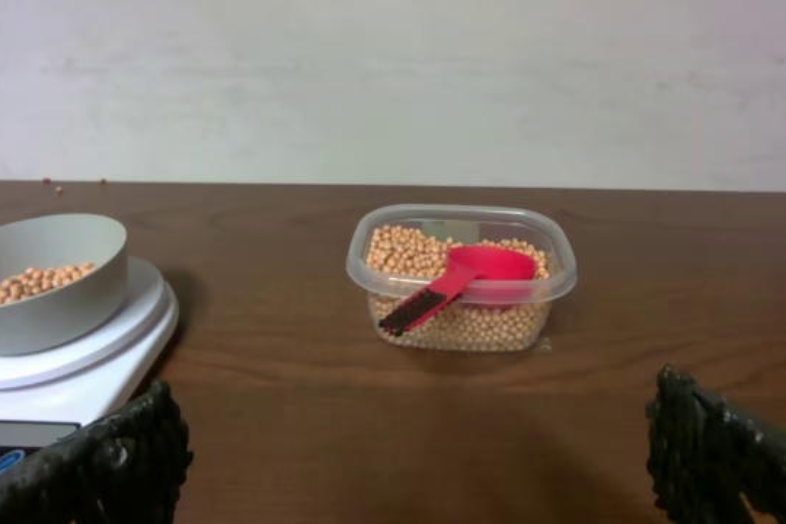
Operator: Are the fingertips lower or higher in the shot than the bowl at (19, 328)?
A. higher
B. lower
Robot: B
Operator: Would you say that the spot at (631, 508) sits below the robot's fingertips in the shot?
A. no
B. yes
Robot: B
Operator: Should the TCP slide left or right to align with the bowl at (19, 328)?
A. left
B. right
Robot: A
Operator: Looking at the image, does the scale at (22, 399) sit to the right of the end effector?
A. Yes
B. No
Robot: B
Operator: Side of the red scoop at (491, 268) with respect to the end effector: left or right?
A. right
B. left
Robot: A
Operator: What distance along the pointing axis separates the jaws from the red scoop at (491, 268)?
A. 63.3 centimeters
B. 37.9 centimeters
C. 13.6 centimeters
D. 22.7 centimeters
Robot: D
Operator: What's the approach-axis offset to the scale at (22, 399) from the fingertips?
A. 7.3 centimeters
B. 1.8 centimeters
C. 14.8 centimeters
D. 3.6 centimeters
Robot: C
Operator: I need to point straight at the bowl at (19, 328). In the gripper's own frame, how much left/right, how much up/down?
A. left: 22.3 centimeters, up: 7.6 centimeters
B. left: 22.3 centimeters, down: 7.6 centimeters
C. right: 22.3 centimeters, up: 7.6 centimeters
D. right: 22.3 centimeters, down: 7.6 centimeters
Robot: B
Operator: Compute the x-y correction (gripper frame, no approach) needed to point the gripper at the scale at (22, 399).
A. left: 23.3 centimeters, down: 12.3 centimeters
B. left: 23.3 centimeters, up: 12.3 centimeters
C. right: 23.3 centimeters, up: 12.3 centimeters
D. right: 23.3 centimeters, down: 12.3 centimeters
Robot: A
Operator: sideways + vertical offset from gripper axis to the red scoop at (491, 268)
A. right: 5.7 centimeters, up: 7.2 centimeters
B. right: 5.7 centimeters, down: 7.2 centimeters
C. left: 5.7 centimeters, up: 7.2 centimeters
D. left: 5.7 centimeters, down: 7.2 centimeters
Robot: B
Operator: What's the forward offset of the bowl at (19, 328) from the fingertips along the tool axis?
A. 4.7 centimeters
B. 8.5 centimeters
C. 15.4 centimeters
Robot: C
